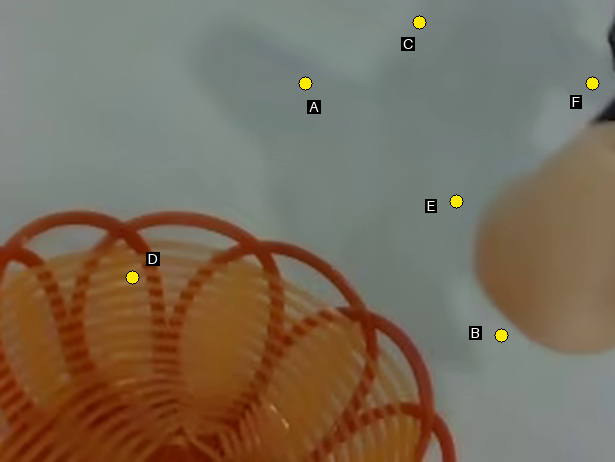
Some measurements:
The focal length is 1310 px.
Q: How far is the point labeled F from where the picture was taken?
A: 60.5 cm
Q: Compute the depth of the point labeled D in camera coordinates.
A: 34.6 cm
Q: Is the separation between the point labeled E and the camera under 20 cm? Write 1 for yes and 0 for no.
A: 0
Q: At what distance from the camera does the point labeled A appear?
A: 50.5 cm
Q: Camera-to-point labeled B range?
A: 45.5 cm
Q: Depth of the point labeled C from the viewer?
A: 57.4 cm
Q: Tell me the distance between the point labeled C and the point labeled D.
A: 26.7 cm
